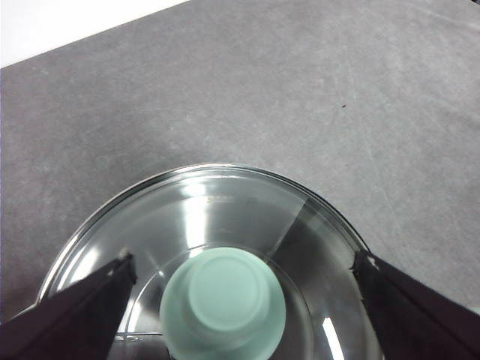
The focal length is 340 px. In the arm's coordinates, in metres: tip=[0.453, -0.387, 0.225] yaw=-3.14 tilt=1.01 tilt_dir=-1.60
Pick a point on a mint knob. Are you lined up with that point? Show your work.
Mint knob: at (223, 299)
Going straight down, the gripper lands at: (248, 263)
Offset right in the image ≈ -0.009 m
Offset up in the image ≈ -0.013 m
Image right, in the arm's axes = (cos(yaw), sin(yaw)) = (cos(-3.14), sin(-3.14)) = (-1.000, -0.002)
Image up, in the arm's axes = (-sin(yaw), cos(yaw)) = (0.002, -1.000)
Move = offset right × image right + offset up × image up = -0.009 × (-1.000, -0.002) + (-0.013) × (0.002, -1.000) = (0.009, 0.013) m
Target = tip + move = (0.453, -0.387) + (0.009, 0.013) = (0.462, -0.374) m
Length of the move = √(0.009² + 0.013²) = 0.016 m
Lined up (within 0.02 m)? 0.016 < 0.02, so yes
